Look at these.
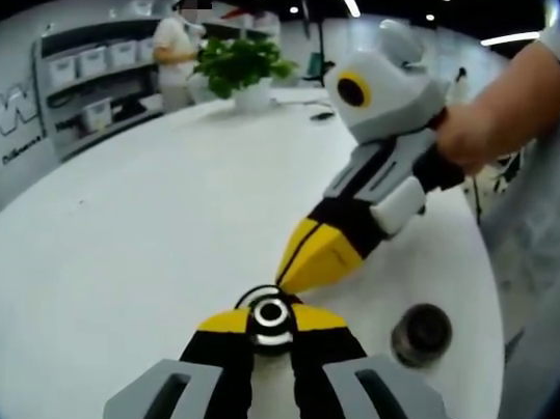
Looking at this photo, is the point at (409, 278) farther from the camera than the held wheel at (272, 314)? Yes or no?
yes
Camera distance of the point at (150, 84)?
approx. 203.1 centimeters
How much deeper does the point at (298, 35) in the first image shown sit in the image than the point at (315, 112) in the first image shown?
approx. 313.1 centimeters
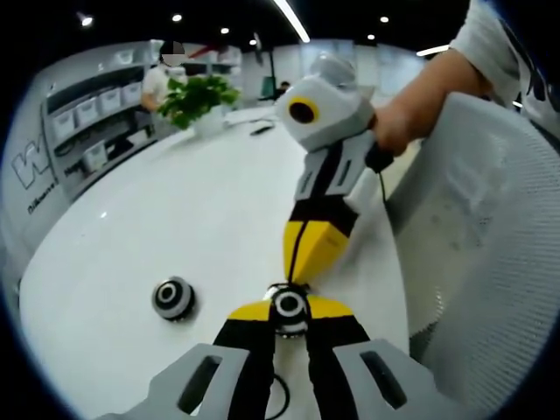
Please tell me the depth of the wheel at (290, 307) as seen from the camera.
approx. 12.3 centimeters
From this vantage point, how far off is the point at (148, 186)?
approx. 36.6 centimeters
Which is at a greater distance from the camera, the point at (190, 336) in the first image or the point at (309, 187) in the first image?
the point at (309, 187) in the first image
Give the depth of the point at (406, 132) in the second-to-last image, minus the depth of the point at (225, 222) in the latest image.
-10.4 centimeters
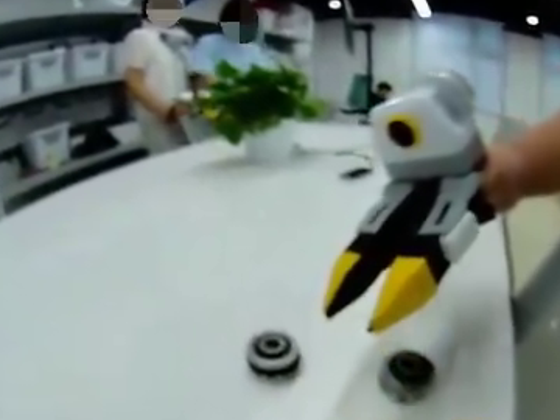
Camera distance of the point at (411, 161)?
approx. 23.5 centimeters
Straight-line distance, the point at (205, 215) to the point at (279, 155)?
approx. 42.8 centimeters
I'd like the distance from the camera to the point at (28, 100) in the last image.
approx. 157.1 centimeters
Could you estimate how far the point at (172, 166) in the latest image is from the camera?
approx. 102.2 centimeters
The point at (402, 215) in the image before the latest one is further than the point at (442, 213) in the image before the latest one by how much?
approx. 6.2 centimeters
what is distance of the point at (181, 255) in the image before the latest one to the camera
approx. 18.8 centimeters
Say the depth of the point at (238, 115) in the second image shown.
approx. 121.7 centimeters
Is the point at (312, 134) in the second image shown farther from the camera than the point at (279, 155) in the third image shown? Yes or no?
no
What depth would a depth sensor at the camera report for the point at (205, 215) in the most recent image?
approx. 57.1 centimeters
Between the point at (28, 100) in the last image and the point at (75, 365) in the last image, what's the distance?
approx. 212.1 centimeters
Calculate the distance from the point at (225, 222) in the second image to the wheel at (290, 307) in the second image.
approx. 14.6 centimeters
